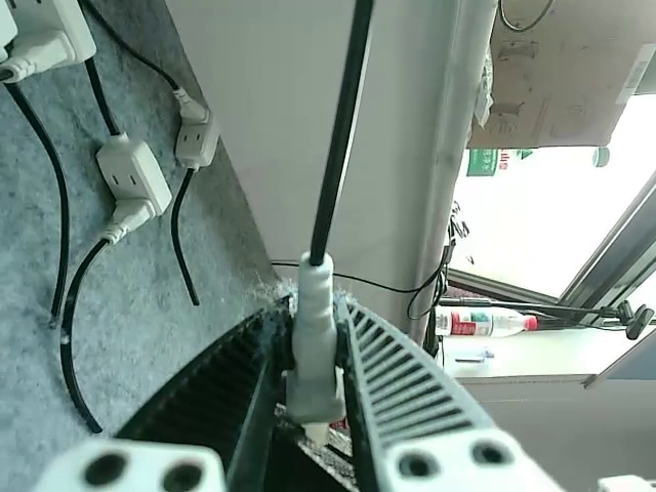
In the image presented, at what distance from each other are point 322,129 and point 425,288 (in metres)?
0.322

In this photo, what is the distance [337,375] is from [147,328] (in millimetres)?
283

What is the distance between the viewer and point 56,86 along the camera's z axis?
0.869 ft

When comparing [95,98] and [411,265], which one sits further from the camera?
[411,265]

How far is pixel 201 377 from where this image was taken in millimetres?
95

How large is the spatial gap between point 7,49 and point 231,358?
0.186m

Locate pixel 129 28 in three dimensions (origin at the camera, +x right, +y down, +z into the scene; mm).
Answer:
(-145, -159, 339)

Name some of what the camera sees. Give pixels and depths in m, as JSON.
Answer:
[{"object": "wall", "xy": [309, 123], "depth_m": 0.473}, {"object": "white two-prong plug", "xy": [313, 350], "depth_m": 0.115}]

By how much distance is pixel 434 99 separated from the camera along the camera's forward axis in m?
0.433

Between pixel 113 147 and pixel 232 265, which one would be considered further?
pixel 232 265

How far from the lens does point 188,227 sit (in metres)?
0.435

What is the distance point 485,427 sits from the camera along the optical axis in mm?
81

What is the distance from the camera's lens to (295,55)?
16.34 inches

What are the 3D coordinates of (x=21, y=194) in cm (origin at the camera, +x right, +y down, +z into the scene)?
(-15.4, -2.6, 23.3)

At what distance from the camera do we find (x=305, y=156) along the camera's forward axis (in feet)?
1.669

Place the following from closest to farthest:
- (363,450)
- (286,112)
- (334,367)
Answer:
(363,450), (334,367), (286,112)

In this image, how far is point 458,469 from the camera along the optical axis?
7.1cm

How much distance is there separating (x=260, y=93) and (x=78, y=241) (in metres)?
0.240
